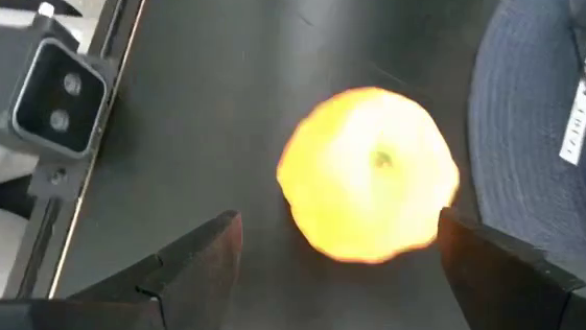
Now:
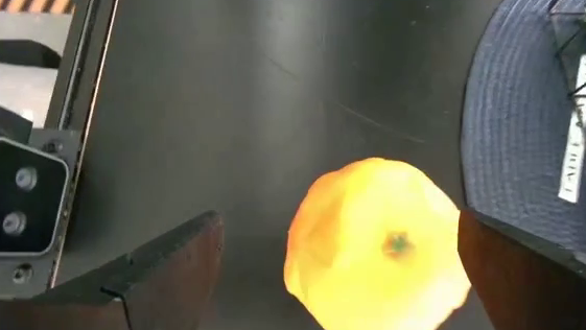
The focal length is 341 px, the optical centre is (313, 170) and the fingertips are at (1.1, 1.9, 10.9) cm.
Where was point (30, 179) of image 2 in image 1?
[75, 85]
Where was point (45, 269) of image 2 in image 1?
[78, 176]
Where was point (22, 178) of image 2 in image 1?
[69, 83]
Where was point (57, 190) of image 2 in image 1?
[96, 103]
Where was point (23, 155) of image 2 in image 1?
[70, 63]
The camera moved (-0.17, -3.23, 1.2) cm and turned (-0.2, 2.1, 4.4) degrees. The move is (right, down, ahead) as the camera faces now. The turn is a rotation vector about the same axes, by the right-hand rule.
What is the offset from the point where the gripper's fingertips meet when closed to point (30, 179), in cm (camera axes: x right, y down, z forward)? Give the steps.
In image 1: (75, 85)
Lens distortion: small
Corrected for the turn = (75, 85) rotated by (0.2, -2.1, -4.4) degrees = (50, 101)
Parallax in y = 101 − 179 = -78 px
Pixels from centre = 101 − 170 = -69 px
Depth = (focal length × move down − pixels from centre × move ahead) / parallax = (341 × (-3.23) − (-69) × 1.2) / (-78) = (-1101.43 − (-82.8)) / (-78) = -1018.63 / (-78) = 13.1 cm
Right of the camera ≈ -11.1 cm
Down from the camera ≈ 0.3 cm
Offset = (right, down, depth) − fingertips = (-11.1, 0.3, 13.1) − (1.1, 1.9, 10.9) = (-12.2, -1.6, 2.2) cm
Between the fingers? no
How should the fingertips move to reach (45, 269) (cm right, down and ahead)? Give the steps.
In image 1: (78, 176)
Lens distortion: small
Corrected for the turn = (78, 176) rotated by (0.2, -2.1, -4.4) degrees = (60, 194)
Parallax in y = 194 − 269 = -75 px
Pixels from centre = 194 − 170 = 24 px
Depth = (focal length × move down − pixels from centre × move ahead) / parallax = (341 × (-3.23) − 24 × 1.2) / (-75) = (-1101.43 − 28.8) / (-75) = -1130.23 / (-75) = 15.1 cm
Right of the camera ≈ -12.1 cm
Down from the camera ≈ 4.5 cm
Offset = (right, down, depth) − fingertips = (-12.1, 4.5, 15.1) − (1.1, 1.9, 10.9) = (-13.2, 2.6, 4.2) cm
Between the fingers? no
